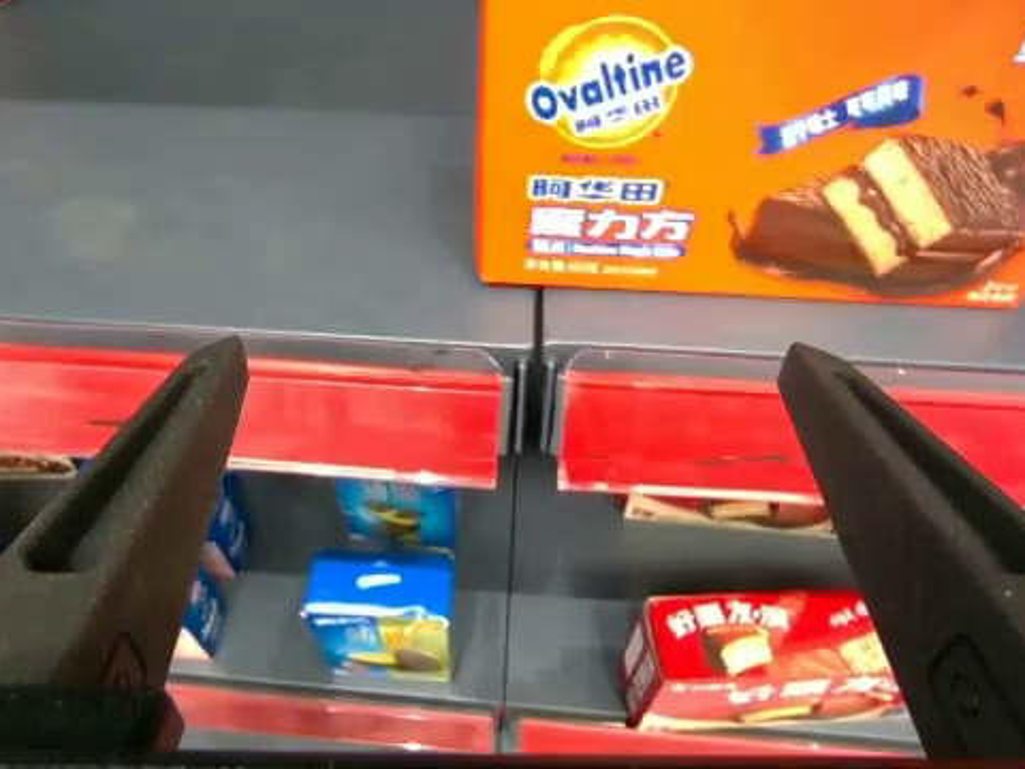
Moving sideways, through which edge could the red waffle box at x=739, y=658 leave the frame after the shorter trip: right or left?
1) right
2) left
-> 1)
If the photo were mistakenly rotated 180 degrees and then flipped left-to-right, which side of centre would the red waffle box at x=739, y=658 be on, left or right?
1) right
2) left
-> 1)
